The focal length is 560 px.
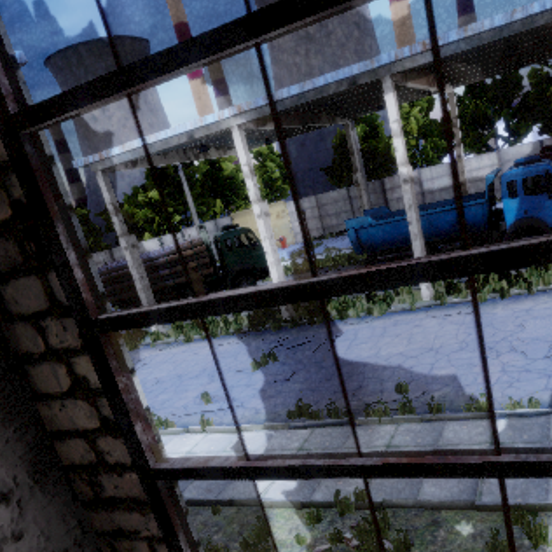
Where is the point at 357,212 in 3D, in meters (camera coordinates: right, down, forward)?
(7.04, -5.04, 48.78)

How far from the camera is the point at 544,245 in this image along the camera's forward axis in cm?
211

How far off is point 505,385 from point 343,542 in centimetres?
592

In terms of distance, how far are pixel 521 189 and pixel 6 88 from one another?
2072 cm

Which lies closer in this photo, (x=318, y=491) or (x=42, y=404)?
(x=42, y=404)

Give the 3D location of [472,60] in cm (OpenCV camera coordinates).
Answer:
(851, -896, 2540)

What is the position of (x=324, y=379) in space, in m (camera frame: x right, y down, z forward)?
(1.37, 2.97, 15.38)

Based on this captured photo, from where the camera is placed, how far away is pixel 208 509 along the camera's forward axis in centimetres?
1012

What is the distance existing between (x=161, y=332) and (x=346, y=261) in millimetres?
12449

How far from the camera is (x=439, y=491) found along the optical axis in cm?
858

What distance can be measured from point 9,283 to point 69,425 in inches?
36.1

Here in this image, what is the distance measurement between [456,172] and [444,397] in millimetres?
35652

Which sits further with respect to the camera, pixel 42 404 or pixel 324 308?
pixel 324 308

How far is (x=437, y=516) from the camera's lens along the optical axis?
8.01 m

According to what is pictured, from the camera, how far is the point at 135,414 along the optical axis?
333 centimetres

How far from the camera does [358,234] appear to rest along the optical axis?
24.2 m

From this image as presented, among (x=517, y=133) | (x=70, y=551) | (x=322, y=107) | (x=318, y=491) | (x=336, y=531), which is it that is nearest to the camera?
(x=70, y=551)

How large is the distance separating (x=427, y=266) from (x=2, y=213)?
2.30 m

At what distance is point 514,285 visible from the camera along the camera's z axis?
1885cm

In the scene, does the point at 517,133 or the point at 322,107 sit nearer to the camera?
the point at 322,107

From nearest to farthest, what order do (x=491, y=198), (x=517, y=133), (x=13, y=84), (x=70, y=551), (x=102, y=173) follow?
(x=13, y=84) → (x=70, y=551) → (x=491, y=198) → (x=102, y=173) → (x=517, y=133)

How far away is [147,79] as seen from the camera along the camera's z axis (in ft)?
8.80

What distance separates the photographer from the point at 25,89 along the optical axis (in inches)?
130
